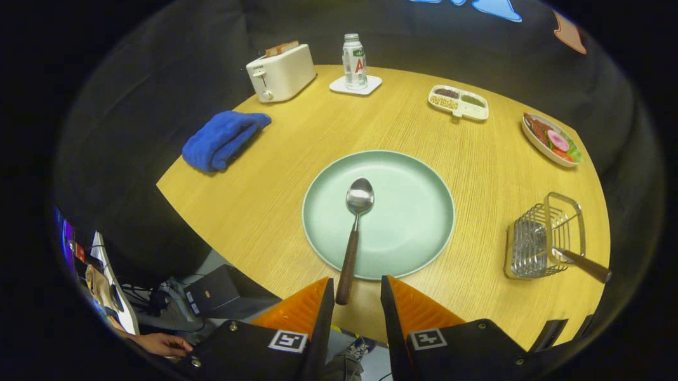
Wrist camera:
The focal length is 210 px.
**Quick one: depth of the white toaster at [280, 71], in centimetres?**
about 44.9 cm

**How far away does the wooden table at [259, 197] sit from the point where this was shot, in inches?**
about 12.9 in

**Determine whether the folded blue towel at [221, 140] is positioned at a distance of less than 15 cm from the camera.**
no

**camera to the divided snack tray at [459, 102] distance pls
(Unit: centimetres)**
about 40.9 cm

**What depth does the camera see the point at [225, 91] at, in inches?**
about 27.7 in

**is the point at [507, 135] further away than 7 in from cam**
yes

